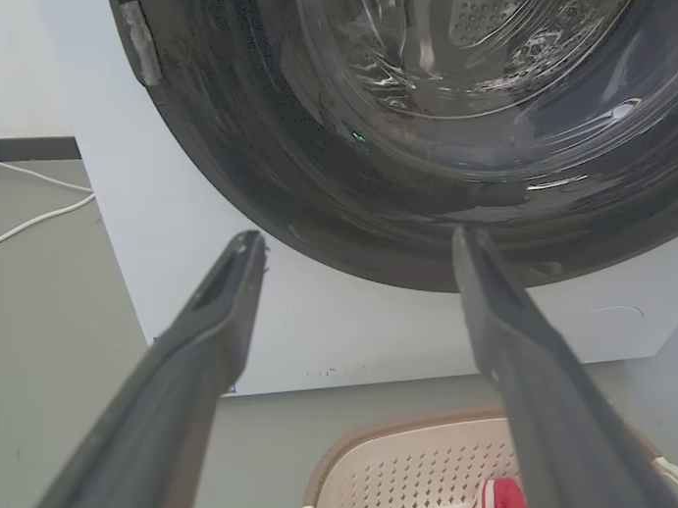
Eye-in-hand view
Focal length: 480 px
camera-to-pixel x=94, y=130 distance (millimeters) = 342
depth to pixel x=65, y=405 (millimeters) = 625
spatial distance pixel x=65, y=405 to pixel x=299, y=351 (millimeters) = 315
